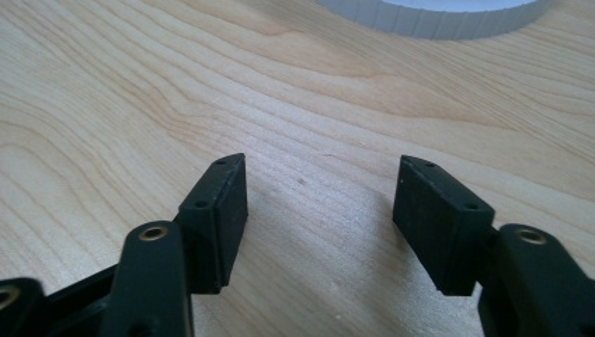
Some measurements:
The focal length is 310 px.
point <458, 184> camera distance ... 76 mm.
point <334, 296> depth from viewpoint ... 94 mm.
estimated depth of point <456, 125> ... 127 mm.
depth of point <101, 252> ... 101 mm.
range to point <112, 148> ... 121 mm.
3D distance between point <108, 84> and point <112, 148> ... 36 mm.
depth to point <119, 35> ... 154 mm.
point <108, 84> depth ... 138 mm.
